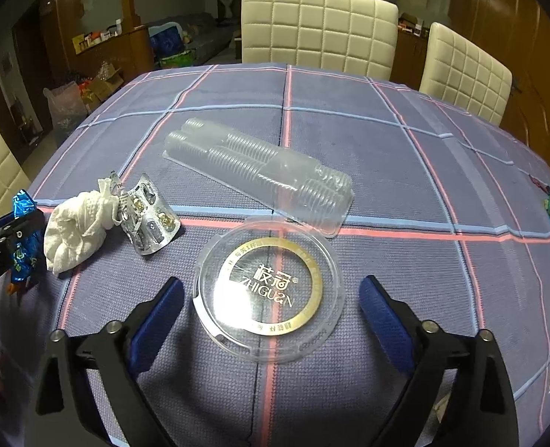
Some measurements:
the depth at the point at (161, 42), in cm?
165.1 cm
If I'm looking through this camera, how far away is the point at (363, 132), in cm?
22.9 cm
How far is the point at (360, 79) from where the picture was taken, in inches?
13.7 in
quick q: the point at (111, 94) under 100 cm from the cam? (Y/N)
N
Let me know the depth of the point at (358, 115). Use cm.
25.3 cm
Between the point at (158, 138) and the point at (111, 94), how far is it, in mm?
2121 mm
